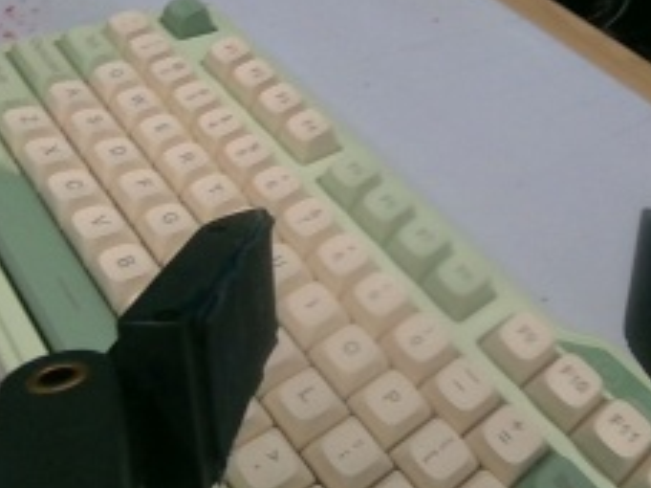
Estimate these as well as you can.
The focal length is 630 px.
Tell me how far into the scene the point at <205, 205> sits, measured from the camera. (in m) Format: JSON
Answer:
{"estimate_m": 0.215}
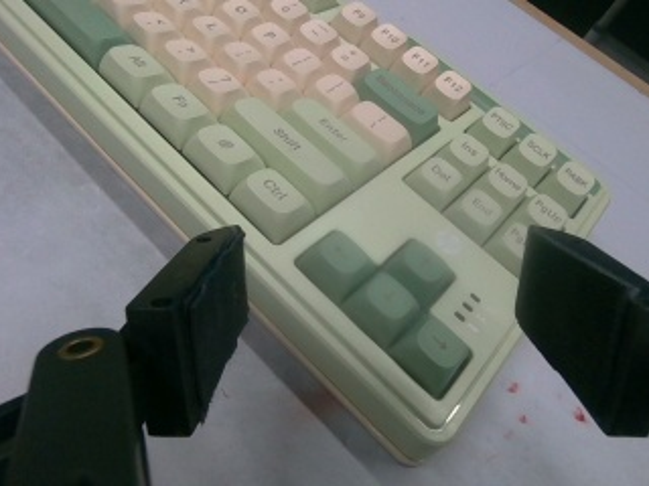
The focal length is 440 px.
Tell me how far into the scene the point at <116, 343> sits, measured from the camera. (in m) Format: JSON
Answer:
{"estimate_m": 0.069}
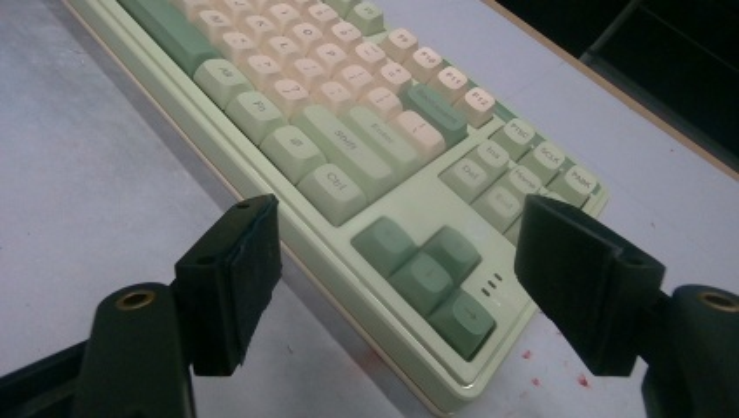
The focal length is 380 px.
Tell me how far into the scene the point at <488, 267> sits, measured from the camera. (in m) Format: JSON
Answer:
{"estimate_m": 0.150}
